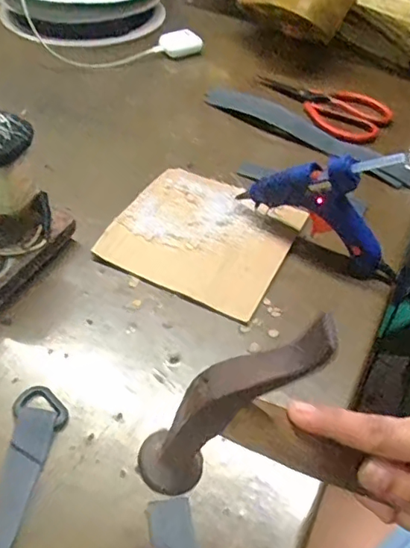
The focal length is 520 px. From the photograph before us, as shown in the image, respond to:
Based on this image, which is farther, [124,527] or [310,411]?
[124,527]

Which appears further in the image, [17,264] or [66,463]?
[17,264]

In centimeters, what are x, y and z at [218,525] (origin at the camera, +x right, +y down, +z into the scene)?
(0.8, 15.5, 31.5)

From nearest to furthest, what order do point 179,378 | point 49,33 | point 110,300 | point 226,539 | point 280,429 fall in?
1. point 280,429
2. point 226,539
3. point 179,378
4. point 110,300
5. point 49,33

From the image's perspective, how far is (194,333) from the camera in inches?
16.44

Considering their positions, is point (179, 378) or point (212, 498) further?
point (179, 378)

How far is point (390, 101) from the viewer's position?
2.510ft

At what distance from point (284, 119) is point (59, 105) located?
278mm

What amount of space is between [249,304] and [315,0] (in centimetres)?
42.8

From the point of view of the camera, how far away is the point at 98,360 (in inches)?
15.42

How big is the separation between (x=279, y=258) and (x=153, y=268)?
0.116 metres

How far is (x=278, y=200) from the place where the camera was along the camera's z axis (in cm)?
47.9

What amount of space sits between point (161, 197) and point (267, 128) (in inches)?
7.46

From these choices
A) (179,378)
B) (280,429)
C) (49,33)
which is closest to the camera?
(280,429)

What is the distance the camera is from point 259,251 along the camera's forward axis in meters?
0.482

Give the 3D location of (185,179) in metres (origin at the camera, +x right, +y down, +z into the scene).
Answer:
(-0.020, -0.098, 0.542)

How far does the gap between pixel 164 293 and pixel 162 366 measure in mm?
74

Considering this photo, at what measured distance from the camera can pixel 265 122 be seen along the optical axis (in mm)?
623

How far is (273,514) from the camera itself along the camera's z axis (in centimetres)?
32.3

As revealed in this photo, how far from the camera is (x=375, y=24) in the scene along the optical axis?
28.87 inches

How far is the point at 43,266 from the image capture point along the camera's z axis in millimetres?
451

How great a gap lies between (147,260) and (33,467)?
0.654 ft

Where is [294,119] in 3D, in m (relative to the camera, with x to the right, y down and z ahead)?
(0.107, -0.184, 0.627)
